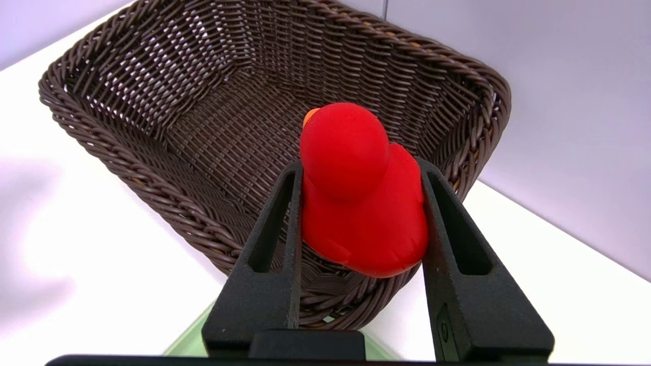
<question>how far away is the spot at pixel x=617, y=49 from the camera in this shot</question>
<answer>0.162 m</answer>
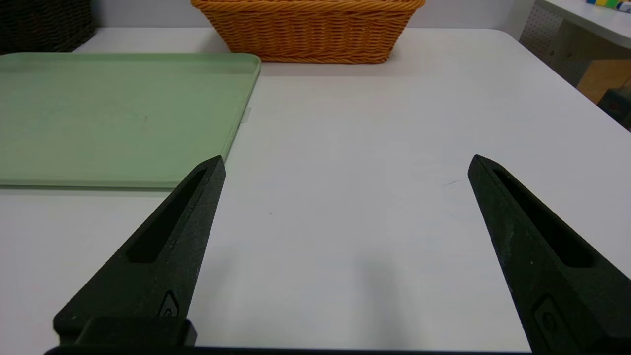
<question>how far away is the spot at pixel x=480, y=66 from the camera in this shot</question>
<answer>0.443 m</answer>
